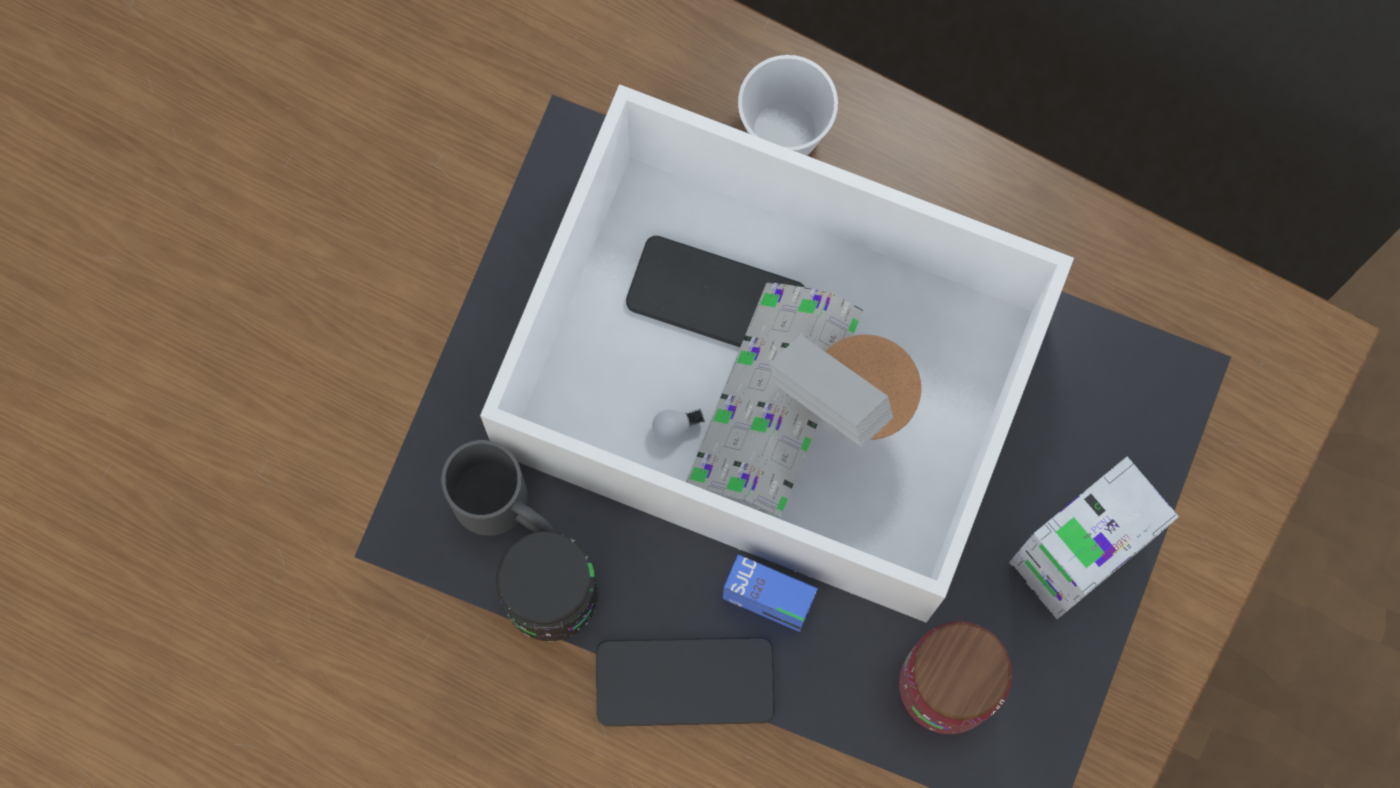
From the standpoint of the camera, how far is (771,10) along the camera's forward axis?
3.067 metres

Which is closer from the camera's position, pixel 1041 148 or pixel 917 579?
pixel 917 579

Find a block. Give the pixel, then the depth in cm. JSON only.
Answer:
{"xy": [831, 390], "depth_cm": 221.7}

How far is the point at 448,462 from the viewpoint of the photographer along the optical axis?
89.35 inches

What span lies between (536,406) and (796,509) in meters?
0.243

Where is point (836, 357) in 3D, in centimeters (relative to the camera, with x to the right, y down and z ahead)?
(11.4, -3.1, 228.6)

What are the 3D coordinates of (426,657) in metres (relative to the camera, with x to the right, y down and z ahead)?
(-0.234, 0.225, 2.334)

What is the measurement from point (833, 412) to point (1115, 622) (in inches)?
13.18

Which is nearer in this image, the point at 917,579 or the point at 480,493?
the point at 917,579

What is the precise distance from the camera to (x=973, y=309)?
2.393 meters

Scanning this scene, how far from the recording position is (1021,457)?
2.370 m

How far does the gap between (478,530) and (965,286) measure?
476 millimetres

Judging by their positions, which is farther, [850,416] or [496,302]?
[496,302]

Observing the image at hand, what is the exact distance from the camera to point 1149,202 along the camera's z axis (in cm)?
302.6

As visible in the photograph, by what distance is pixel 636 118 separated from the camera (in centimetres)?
229.5

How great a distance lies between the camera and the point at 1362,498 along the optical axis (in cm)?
306.0

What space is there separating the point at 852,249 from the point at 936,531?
26.0 centimetres

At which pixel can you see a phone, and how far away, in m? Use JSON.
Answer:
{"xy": [698, 289], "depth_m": 2.387}

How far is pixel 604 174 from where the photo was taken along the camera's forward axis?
7.535 feet
